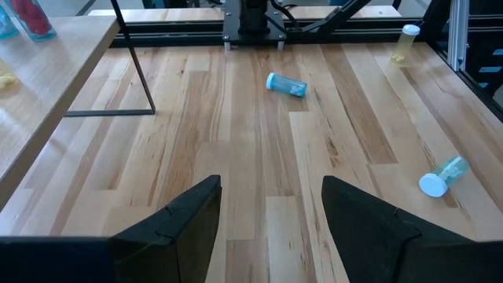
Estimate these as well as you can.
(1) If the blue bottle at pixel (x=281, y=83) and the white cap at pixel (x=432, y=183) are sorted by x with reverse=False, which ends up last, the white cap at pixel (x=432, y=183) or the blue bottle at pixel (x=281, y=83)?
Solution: The white cap.
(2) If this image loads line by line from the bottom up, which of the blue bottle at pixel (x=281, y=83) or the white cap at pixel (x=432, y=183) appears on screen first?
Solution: The white cap.
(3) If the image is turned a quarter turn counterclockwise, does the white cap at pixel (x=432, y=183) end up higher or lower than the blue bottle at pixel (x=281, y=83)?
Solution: Higher.
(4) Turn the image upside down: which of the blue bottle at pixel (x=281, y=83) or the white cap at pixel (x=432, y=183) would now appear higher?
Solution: The white cap.
